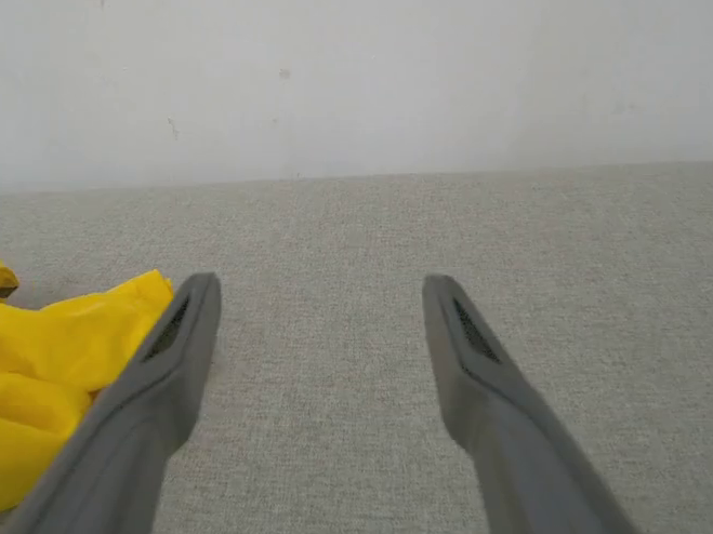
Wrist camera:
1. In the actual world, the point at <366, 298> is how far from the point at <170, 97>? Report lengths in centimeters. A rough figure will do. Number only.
34
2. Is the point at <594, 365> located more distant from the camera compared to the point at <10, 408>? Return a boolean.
true
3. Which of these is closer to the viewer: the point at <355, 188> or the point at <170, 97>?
point at <355, 188>
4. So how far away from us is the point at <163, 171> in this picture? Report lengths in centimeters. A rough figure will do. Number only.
56
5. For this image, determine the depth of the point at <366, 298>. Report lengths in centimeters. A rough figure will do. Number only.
29
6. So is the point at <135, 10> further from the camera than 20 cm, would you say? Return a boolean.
true
